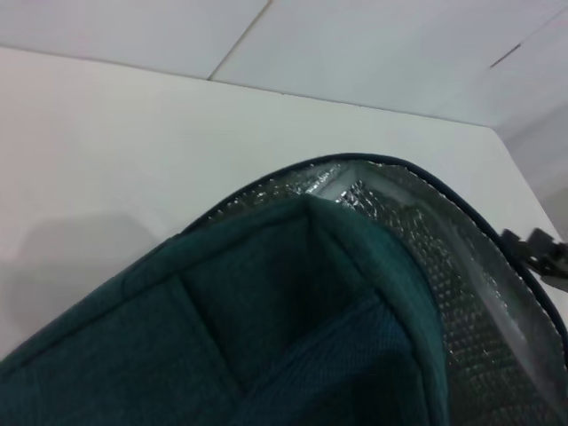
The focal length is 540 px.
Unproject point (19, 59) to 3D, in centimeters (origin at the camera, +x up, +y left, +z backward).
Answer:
(11.0, 18.2, -38.4)

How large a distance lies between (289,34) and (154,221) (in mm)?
215

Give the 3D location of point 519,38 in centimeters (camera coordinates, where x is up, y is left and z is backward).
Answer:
(20.9, -28.5, -64.6)

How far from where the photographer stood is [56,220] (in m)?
0.341

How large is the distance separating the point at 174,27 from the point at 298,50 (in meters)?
0.132

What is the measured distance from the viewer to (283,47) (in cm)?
49.9

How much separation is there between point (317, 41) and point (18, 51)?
0.256 m

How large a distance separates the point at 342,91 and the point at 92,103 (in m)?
0.303

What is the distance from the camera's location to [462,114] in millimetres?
809

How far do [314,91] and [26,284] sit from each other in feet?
1.250

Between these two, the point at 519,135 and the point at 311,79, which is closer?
the point at 311,79

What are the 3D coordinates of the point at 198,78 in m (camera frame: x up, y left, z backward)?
(0.125, 0.073, -0.496)

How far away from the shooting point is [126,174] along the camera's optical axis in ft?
1.291

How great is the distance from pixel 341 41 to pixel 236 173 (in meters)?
0.171

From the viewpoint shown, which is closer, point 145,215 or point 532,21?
point 145,215

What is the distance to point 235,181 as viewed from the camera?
0.464 metres

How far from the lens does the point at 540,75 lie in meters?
0.774

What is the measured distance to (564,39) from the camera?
69.1cm

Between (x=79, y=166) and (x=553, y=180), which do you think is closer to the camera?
(x=79, y=166)

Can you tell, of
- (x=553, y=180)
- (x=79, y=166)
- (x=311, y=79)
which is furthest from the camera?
(x=553, y=180)

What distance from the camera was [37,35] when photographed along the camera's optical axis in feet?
1.260

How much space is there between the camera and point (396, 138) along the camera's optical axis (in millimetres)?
687

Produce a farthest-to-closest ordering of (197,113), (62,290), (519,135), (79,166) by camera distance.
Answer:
(519,135) → (197,113) → (79,166) → (62,290)
